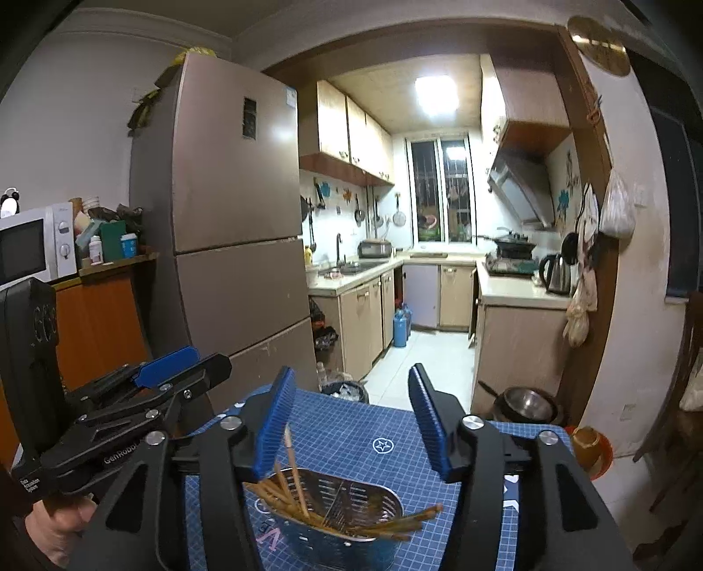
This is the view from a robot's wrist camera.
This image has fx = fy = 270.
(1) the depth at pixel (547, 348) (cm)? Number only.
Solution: 110.1
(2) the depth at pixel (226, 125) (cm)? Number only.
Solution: 68.4
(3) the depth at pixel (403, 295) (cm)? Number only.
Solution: 288.2
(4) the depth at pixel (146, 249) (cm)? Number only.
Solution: 71.9
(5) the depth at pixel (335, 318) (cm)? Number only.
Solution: 161.1
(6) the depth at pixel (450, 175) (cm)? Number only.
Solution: 286.3
